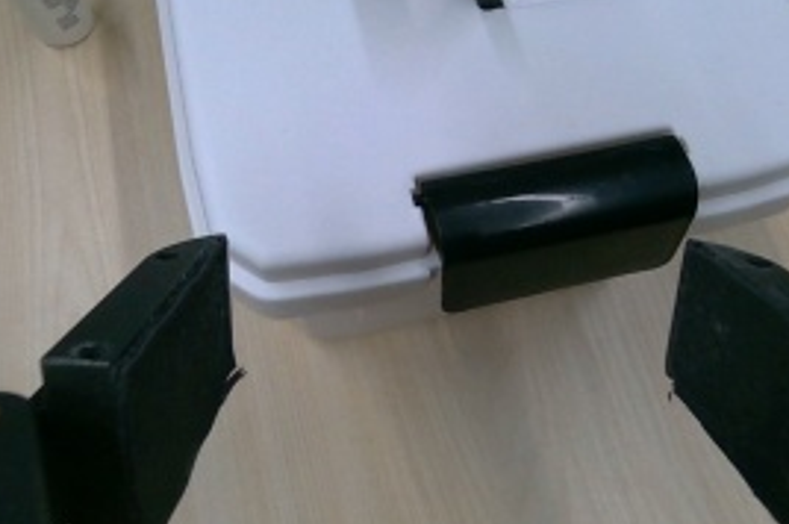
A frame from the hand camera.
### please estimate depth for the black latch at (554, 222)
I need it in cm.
15.4 cm

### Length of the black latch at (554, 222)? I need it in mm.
67 mm

